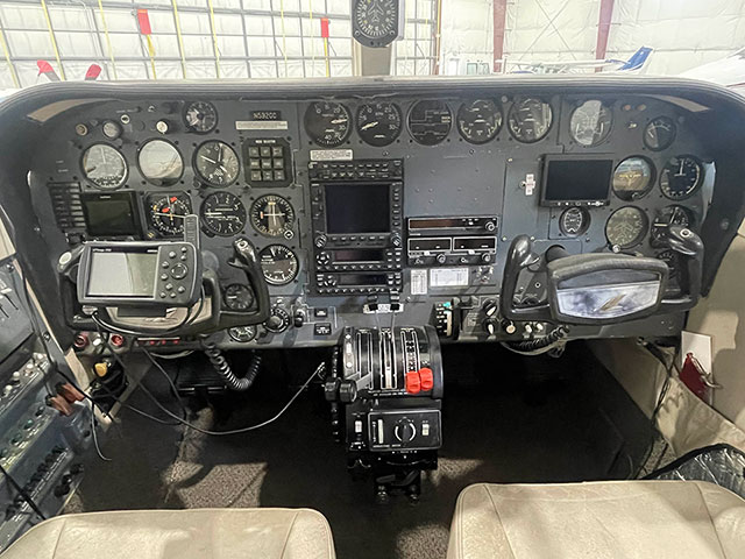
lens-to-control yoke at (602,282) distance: 76 cm.
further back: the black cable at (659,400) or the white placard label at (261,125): The black cable.
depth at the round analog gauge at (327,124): 92 cm.
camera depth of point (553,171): 94 cm.
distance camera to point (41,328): 91 cm.
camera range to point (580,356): 137 cm.
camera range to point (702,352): 94 cm.
